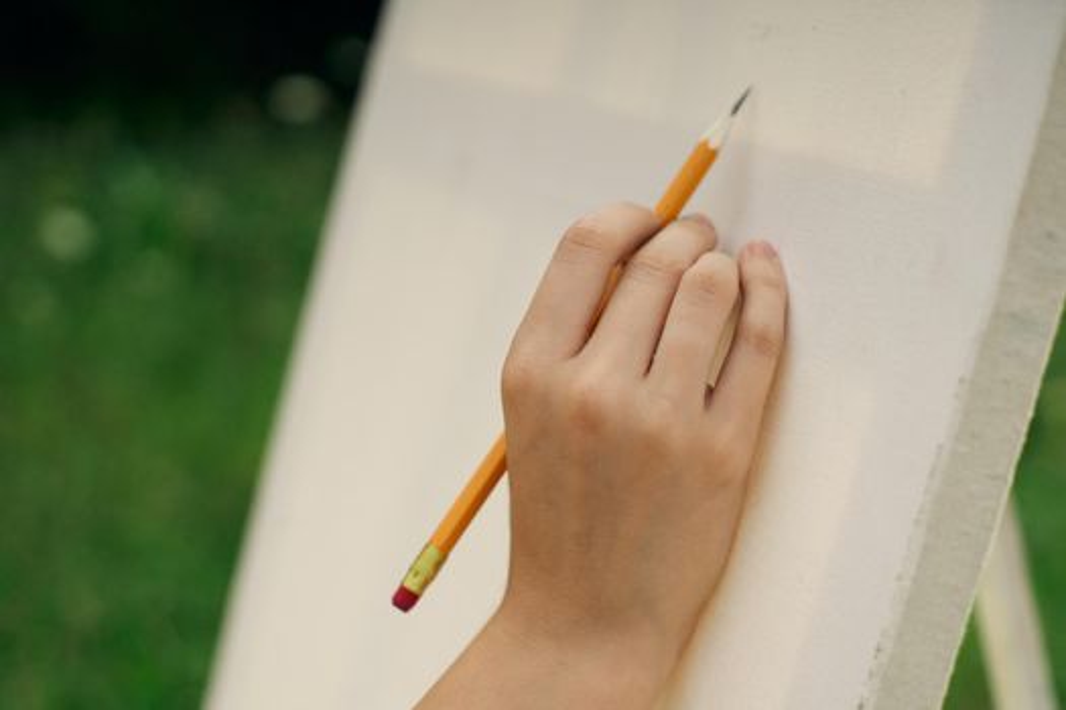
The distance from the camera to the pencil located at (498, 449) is 22 inches.
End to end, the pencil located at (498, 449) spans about 7 inches.
